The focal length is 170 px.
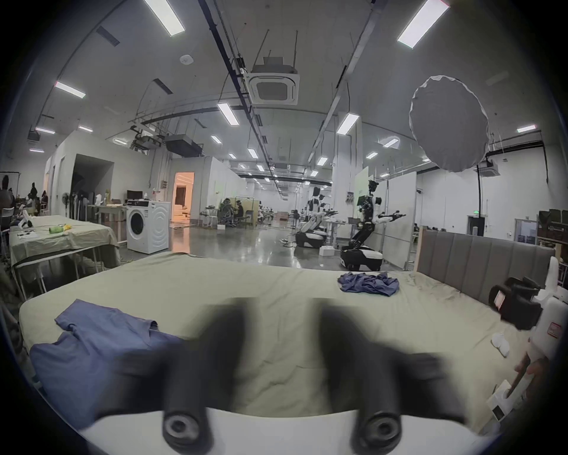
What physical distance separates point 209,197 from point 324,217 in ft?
16.046

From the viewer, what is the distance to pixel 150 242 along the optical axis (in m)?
2.090

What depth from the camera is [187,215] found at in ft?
22.048

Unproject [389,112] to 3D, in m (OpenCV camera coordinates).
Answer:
(3.877, -4.263, 4.389)

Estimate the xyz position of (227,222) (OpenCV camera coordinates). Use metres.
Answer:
(-2.318, -0.224, 6.659)

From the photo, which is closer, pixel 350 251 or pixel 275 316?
pixel 275 316

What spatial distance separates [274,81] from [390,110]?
15.332ft

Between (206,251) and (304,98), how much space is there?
5.808 m

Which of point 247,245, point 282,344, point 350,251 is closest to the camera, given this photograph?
point 282,344

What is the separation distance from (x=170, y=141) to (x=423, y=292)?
25.492ft

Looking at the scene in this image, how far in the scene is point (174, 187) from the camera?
6442 millimetres

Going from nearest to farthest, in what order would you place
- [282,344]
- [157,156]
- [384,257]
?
1. [282,344]
2. [384,257]
3. [157,156]

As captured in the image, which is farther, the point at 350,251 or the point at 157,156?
the point at 157,156

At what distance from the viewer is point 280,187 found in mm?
7702

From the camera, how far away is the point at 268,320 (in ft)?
1.575

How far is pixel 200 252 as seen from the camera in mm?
2868

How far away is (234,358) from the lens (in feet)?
0.982

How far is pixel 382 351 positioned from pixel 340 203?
6240 mm

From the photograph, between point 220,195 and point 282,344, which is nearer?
point 282,344

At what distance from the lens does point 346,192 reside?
19.976 feet

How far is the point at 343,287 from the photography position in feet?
2.511

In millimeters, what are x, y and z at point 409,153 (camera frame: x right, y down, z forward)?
(6236, -3691, 6278)

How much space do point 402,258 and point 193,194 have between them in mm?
7598
